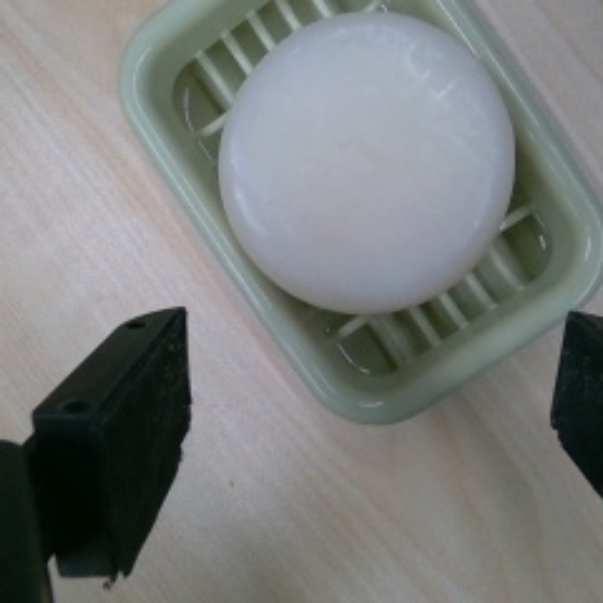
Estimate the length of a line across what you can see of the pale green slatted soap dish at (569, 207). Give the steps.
True size ≈ 8.6 cm
Opposite edges: (218, 257), (516, 66)
Size in the image = sqrt((516 - 218)^2 + (257 - 66)^2) = 354 px
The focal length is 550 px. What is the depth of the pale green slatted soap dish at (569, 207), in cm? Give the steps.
Depth = focal length * true size / size in the image = 550 * 8.6 / 354 = 13.4 cm
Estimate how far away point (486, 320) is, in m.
0.143
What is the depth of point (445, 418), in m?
0.169
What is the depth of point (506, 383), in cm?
16.6
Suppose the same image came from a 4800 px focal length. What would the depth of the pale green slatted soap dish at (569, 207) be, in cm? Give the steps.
Depth = focal length * true size / size in the image = 4800 * 8.6 / 354 = 116.6 cm
